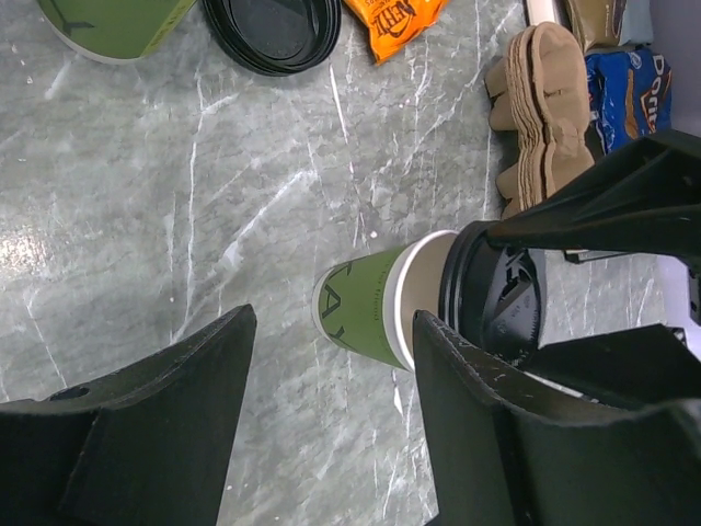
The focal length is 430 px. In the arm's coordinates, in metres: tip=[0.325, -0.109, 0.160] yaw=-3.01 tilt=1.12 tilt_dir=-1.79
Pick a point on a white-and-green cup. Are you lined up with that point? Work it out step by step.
White-and-green cup: pixel (366, 300)
Going straight down, the gripper lands at: (203, 316)
Gap right in the picture ~ 0.068 m
Gap up in the picture ~ 0.010 m
Picture right, in the arm's axes = (cos(yaw), sin(yaw)) = (cos(-3.01), sin(-3.01)) = (-0.991, -0.131)
Picture up, in the arm's axes = (-sin(yaw), cos(yaw)) = (0.131, -0.991)
Move = gap right * picture right + gap up * picture up = 0.068 * (-0.991, -0.131) + 0.010 * (0.131, -0.991) = (-0.066, -0.019) m
Target = tip + move = (0.325, -0.109) + (-0.066, -0.019) = (0.259, -0.128) m
Distance to move = sqrt((-0.066)**2 + (-0.019)**2) = 0.069 m
Lined up (within 0.02 m)? 0.069 >= 0.02, so no
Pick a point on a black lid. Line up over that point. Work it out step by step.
Black lid: pixel (274, 37)
Going straight down, the gripper lands at: (203, 316)
Gap right in the picture ~ 0.026 m
Gap up in the picture ~ 0.184 m
Picture right, in the arm's axes = (cos(yaw), sin(yaw)) = (cos(-3.01), sin(-3.01)) = (-0.991, -0.131)
Picture up, in the arm's axes = (-sin(yaw), cos(yaw)) = (0.131, -0.991)
Move = gap right * picture right + gap up * picture up = 0.026 * (-0.991, -0.131) + 0.184 * (0.131, -0.991) = (-0.002, -0.186) m
Target = tip + move = (0.325, -0.109) + (-0.002, -0.186) = (0.323, -0.295) m
Distance to move = sqrt((-0.002)**2 + (-0.186)**2) = 0.186 m
Already lined up (within 0.02 m)? 0.186 >= 0.02, so no
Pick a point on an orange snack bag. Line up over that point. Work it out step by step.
Orange snack bag: pixel (392, 21)
Going straight down, the gripper lands at: (203, 316)
Gap right in the picture ~ 0.131 m
Gap up in the picture ~ 0.243 m
Picture right, in the arm's axes = (cos(yaw), sin(yaw)) = (cos(-3.01), sin(-3.01)) = (-0.991, -0.131)
Picture up, in the arm's axes = (-sin(yaw), cos(yaw)) = (0.131, -0.991)
Move = gap right * picture right + gap up * picture up = 0.131 * (-0.991, -0.131) + 0.243 * (0.131, -0.991) = (-0.098, -0.258) m
Target = tip + move = (0.325, -0.109) + (-0.098, -0.258) = (0.227, -0.367) m
Distance to move = sqrt((-0.098)**2 + (-0.258)**2) = 0.276 m
Already lined up (within 0.02 m)? 0.276 >= 0.02, so no
